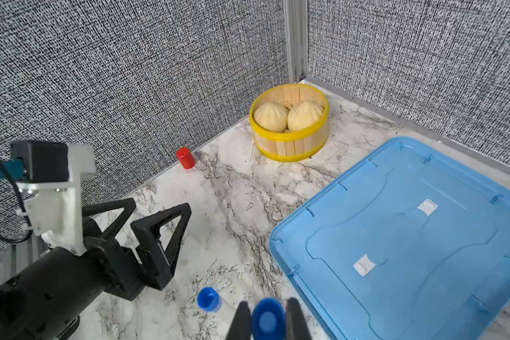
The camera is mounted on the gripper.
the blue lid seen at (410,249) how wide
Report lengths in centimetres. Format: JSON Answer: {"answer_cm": 33.4}
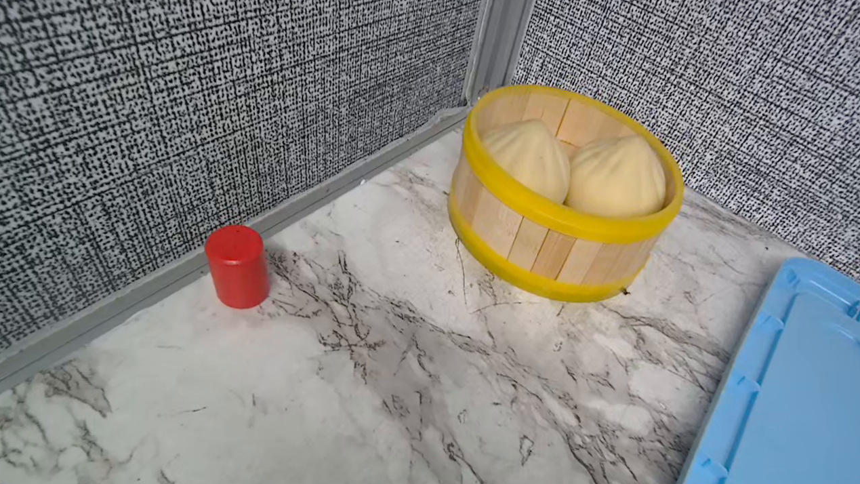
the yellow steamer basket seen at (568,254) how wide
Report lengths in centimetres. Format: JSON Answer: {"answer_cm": 14.0}
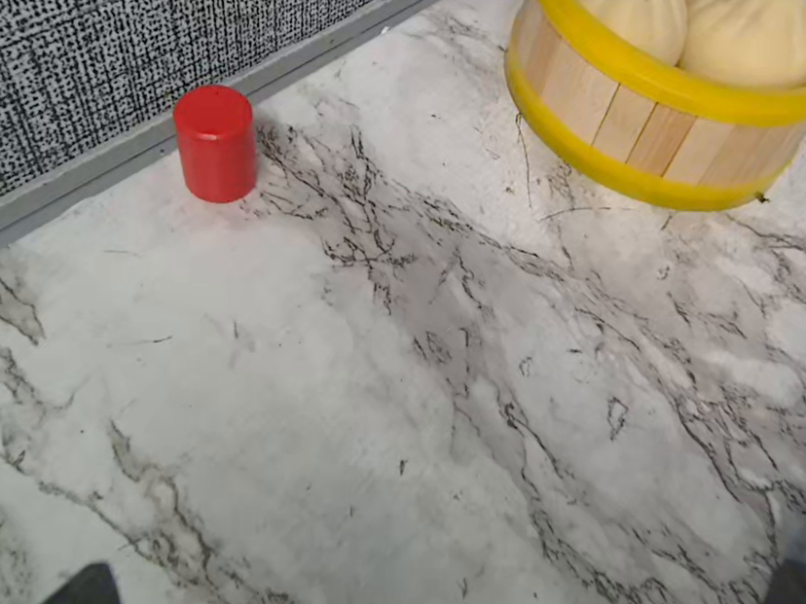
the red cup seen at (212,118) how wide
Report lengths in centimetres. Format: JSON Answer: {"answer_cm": 2.9}
